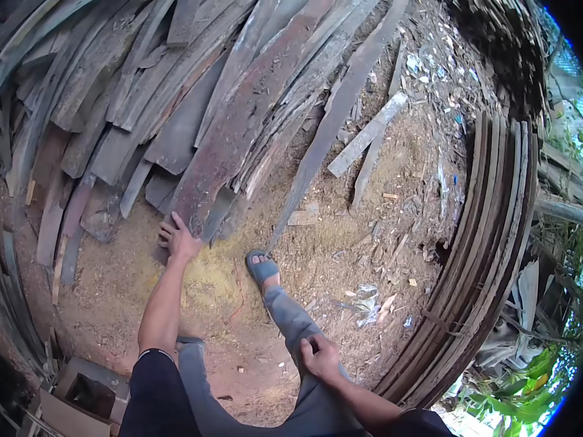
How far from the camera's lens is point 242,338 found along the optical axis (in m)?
0.981

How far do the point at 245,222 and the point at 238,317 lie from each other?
453mm

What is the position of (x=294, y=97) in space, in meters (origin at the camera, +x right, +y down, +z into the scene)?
(0.018, -0.401, 0.671)

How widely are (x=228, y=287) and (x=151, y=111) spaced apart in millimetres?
754

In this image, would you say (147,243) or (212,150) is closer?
(212,150)

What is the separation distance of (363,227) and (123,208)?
3.298 feet

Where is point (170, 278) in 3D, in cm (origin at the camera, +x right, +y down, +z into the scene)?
(-26.1, 13.3, 42.5)

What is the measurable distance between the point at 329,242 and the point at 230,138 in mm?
615

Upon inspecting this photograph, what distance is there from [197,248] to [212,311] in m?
0.460

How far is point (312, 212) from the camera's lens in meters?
0.941

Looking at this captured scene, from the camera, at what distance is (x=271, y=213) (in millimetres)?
916

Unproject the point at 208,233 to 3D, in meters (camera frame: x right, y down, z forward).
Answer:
(-0.298, 0.056, 0.765)

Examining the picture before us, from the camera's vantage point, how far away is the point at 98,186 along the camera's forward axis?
21.54 inches

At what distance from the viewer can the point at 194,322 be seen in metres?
0.898

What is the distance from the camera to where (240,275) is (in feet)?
2.995

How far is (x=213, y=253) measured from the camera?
859 mm

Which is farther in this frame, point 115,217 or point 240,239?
point 240,239

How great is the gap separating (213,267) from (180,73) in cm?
73.7

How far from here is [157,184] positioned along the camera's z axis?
691 mm

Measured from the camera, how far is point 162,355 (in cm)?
27.7

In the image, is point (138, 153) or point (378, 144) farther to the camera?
point (378, 144)
